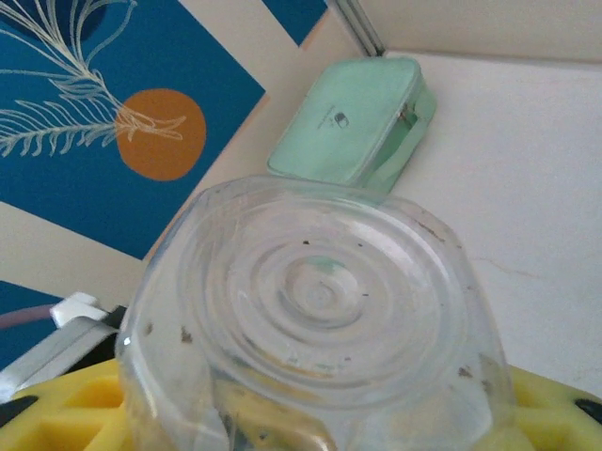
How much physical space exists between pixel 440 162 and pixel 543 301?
24.7 centimetres

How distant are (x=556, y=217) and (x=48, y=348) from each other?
498 mm

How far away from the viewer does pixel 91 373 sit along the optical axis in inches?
2.82

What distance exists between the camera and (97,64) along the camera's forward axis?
0.551m

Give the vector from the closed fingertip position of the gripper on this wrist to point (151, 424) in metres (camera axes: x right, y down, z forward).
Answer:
(-0.025, -0.002, -0.035)

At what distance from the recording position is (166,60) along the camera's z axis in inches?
23.66

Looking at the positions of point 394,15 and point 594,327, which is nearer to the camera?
point 594,327

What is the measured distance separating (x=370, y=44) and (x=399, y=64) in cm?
24.6

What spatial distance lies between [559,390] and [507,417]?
0.052 ft

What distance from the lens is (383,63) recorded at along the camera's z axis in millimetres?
602

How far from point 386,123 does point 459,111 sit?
137 mm

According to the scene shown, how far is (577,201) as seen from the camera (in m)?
0.427

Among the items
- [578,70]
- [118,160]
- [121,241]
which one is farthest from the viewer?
[121,241]

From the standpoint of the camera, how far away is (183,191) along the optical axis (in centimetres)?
70.9

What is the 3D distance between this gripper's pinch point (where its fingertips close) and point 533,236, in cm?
44.4

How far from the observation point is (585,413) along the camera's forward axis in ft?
0.196

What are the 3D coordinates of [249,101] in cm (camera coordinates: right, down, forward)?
(-9.5, -23.8, 71.0)

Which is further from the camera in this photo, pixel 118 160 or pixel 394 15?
pixel 394 15

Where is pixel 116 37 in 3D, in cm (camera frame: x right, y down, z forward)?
(-27.5, -28.4, 55.0)

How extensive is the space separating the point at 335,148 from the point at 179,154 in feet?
0.953

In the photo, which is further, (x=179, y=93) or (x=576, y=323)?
(x=179, y=93)

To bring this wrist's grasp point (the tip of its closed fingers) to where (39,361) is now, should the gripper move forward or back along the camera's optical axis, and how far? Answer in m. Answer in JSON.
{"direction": "forward", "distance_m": 0.044}

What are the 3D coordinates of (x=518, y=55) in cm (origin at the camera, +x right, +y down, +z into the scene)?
(34.5, -26.7, 57.6)

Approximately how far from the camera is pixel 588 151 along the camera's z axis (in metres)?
0.444

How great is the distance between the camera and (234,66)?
0.667 meters

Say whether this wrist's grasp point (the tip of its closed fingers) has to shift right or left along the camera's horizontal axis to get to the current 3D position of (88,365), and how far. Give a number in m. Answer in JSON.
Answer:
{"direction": "left", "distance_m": 0.084}

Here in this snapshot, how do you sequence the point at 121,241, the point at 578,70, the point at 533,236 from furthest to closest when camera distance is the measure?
the point at 121,241
the point at 578,70
the point at 533,236
